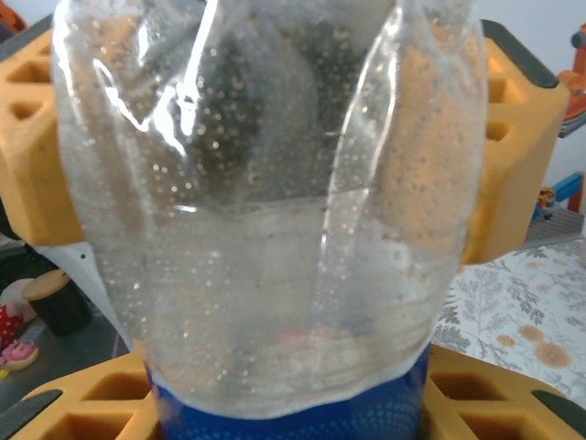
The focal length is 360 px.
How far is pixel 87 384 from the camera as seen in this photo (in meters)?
0.07

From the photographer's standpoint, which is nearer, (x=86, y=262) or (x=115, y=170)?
(x=115, y=170)

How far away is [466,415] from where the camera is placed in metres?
0.06

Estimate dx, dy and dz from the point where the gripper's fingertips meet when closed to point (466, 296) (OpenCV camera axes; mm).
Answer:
(292, 97, 516)

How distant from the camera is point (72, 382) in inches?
2.63

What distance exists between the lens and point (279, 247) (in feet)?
0.15

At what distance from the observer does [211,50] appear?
4.4 cm

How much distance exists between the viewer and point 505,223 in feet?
0.17

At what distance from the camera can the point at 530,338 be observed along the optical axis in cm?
51.5

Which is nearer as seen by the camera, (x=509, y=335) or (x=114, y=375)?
(x=114, y=375)

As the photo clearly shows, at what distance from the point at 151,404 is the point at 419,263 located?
50mm

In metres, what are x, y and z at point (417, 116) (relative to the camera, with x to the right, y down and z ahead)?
(0.015, -0.012, 0.044)

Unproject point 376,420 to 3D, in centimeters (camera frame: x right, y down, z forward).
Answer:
(1.2, 2.9, 5.2)

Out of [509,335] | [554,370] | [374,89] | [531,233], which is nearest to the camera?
[374,89]

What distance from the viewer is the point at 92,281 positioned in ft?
1.27

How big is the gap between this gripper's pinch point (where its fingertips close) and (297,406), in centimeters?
4.5

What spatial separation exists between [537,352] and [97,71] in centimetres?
61.3

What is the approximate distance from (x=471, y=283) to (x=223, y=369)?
26.43 inches

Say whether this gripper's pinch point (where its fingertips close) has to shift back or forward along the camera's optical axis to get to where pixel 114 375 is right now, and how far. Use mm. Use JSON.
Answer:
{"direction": "back", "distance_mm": 22}

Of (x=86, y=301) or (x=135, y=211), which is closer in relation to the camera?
(x=135, y=211)

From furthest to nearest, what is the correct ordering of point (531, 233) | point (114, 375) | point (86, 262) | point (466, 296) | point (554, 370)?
point (531, 233)
point (466, 296)
point (554, 370)
point (86, 262)
point (114, 375)

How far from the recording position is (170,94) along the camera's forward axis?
1.74 inches

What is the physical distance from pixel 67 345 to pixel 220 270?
2.760ft

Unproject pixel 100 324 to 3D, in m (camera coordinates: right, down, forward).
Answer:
(-0.406, 0.219, 0.750)

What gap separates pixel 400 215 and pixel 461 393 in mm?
51

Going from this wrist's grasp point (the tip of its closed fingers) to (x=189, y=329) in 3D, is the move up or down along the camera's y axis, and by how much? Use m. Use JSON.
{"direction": "up", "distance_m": 0.019}

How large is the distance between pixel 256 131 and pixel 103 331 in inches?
32.21
